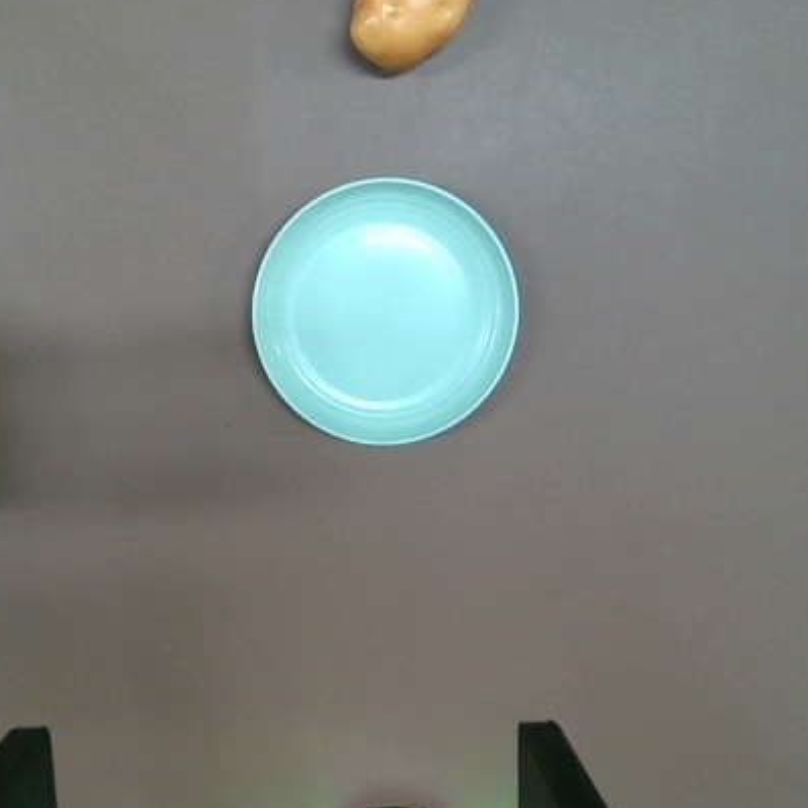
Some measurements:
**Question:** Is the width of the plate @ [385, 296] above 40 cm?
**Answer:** no

